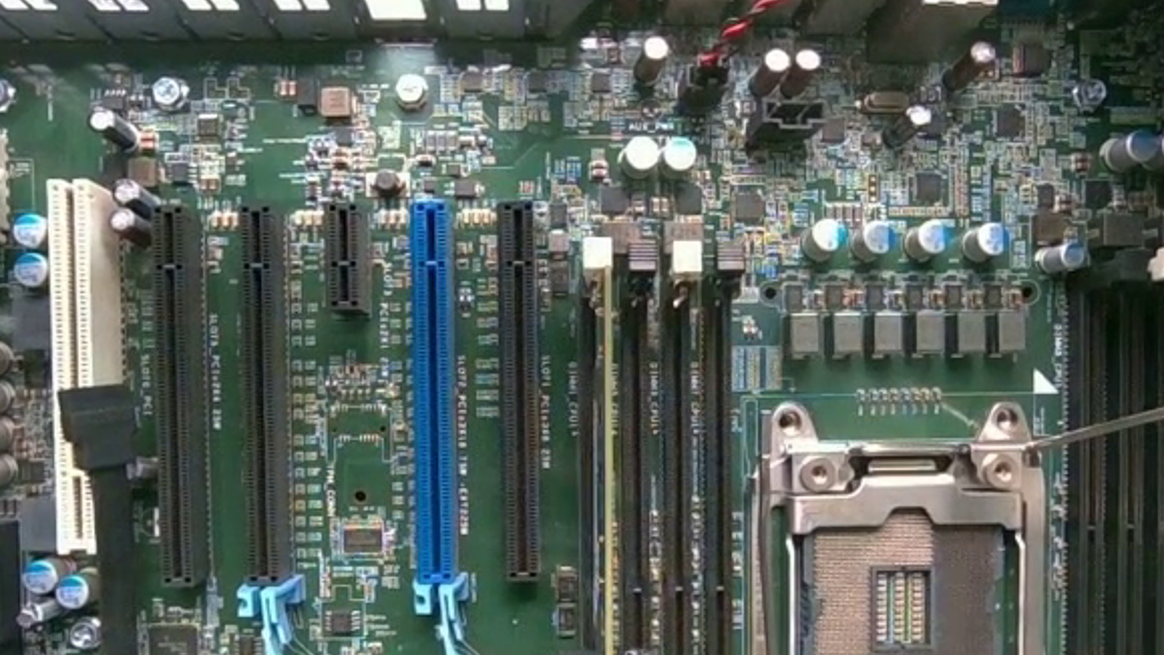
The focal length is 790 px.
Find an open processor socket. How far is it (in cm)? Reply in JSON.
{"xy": [903, 601], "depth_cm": 20.0}
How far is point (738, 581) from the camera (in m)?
0.200
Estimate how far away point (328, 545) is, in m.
0.198
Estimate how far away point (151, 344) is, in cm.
19.5
